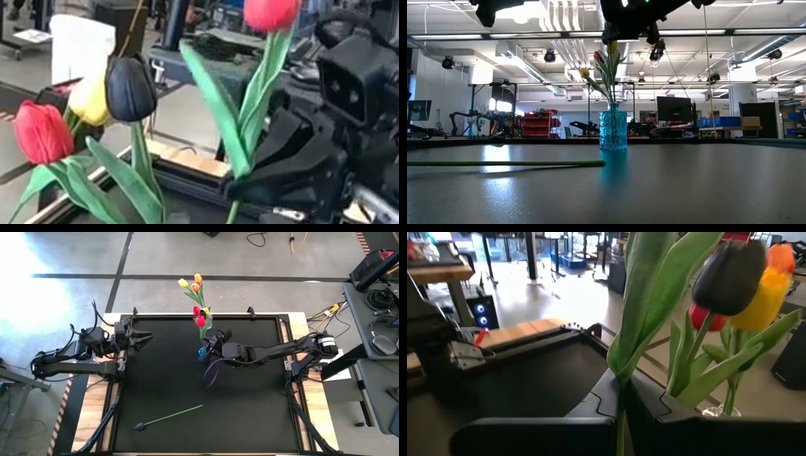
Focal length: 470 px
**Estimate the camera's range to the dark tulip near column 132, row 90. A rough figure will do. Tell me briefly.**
Roughly 312 mm from the viewpoint.

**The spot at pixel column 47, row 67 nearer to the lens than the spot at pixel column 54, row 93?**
No.

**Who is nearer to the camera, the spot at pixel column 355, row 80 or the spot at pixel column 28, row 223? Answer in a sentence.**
The closer one is the spot at pixel column 355, row 80.

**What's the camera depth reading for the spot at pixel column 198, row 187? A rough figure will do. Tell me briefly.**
829 mm.

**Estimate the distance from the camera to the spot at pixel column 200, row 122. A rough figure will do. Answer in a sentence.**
It's roughly 3597 mm from the lens.

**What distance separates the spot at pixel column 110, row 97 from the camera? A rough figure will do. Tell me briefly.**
Depth: 311 mm.

